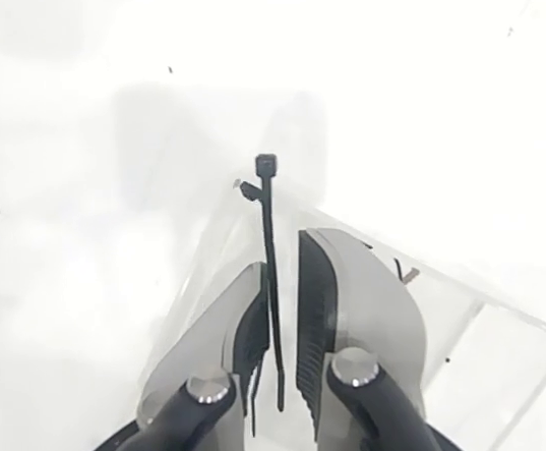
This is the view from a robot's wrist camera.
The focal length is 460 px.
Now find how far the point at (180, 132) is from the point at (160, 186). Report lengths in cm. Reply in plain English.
Estimated: 1.9 centimetres.
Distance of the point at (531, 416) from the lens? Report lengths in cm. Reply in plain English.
The point at (531, 416) sits about 15.2 centimetres away.
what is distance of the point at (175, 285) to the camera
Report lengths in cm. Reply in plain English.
Its depth is about 15.5 centimetres.
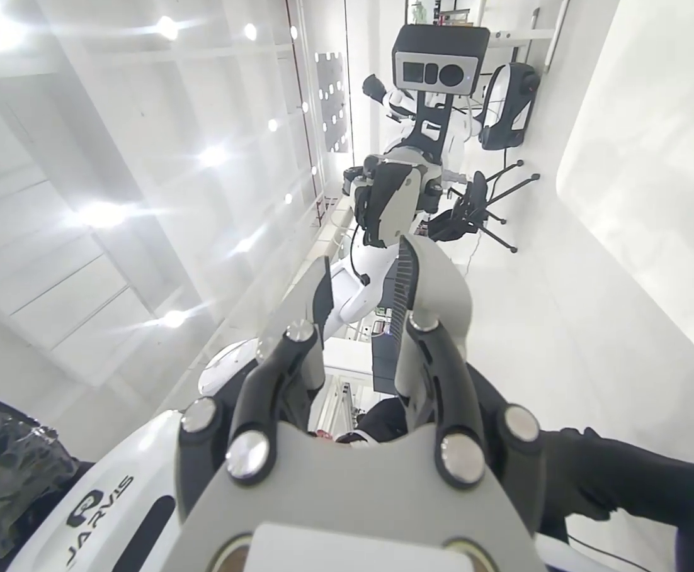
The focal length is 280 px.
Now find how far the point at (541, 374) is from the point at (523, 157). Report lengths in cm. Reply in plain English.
Estimated: 176.9 centimetres.
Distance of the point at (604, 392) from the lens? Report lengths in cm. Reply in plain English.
The point at (604, 392) sits about 125.6 centimetres away.
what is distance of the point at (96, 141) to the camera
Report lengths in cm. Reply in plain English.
Its depth is about 295.2 centimetres.
